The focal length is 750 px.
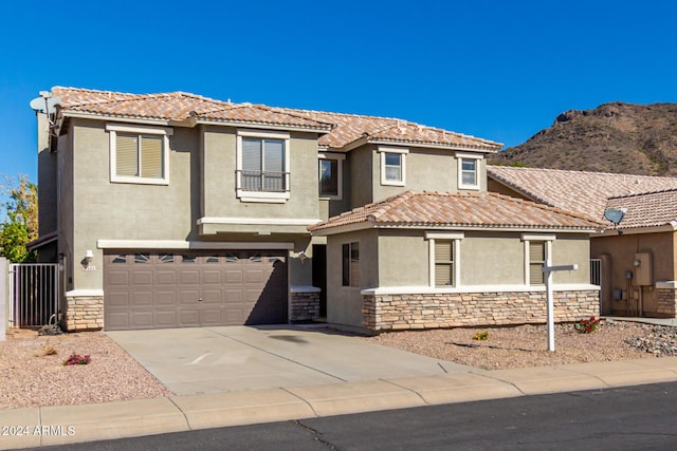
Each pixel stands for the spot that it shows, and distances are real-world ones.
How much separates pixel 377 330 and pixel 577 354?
533 centimetres

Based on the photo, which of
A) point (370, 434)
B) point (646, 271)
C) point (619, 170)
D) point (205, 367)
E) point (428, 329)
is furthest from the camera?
point (619, 170)

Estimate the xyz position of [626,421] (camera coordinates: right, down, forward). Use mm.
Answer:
(3726, 2544, 9719)

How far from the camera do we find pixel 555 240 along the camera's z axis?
71.7 ft

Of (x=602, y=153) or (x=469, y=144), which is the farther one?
(x=602, y=153)

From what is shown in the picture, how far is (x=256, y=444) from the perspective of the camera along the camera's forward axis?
28.7 feet

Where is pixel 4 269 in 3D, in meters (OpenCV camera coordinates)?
(-8.23, 1.10, 18.55)

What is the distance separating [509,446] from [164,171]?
1558 cm

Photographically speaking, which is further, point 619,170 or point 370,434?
point 619,170

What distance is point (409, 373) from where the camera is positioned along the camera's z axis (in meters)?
13.6

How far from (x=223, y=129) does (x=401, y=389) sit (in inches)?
480

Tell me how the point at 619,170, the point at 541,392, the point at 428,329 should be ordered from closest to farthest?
1. the point at 541,392
2. the point at 428,329
3. the point at 619,170

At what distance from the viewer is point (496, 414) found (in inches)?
407

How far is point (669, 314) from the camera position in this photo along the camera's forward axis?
2303 cm

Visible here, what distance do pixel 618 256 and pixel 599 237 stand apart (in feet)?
3.48

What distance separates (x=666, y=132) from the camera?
64.4 m

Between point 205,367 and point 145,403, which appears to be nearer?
point 145,403

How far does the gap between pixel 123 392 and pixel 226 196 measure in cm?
1097

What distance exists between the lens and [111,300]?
21.4m

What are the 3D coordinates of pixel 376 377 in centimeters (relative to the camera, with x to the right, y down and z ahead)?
(65, 265, 1309)

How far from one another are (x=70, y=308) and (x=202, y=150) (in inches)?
227

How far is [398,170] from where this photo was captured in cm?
2464

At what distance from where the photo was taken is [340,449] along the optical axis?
8.48 m
